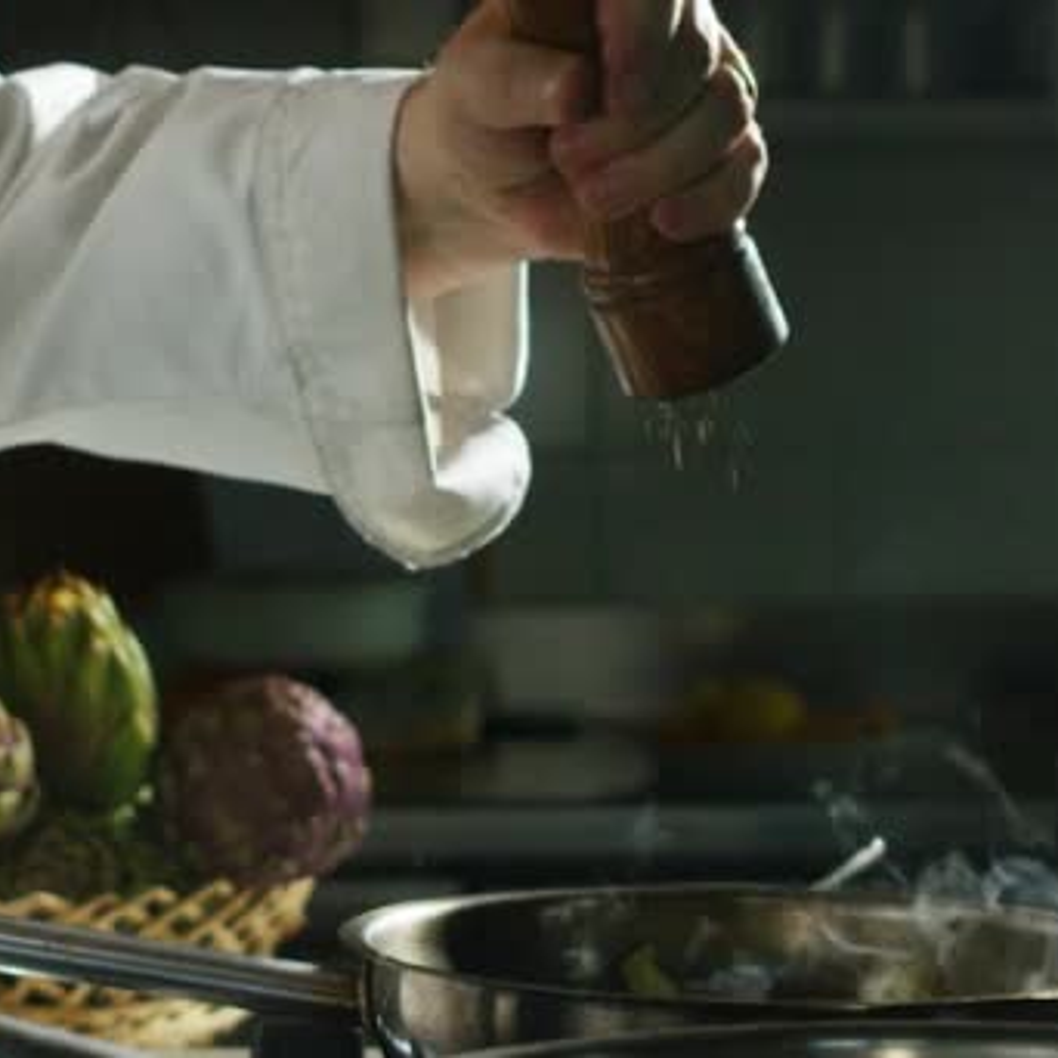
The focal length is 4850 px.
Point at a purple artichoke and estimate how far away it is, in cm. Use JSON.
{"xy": [264, 784], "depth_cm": 210.9}
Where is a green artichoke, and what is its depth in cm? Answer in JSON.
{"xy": [78, 691], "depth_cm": 211.9}
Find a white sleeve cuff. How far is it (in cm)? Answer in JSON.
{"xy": [385, 348], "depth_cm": 161.8}
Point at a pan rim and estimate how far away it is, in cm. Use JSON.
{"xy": [762, 1006], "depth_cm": 130.6}
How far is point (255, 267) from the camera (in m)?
1.650
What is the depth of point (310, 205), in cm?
163.4
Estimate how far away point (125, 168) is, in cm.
170.9
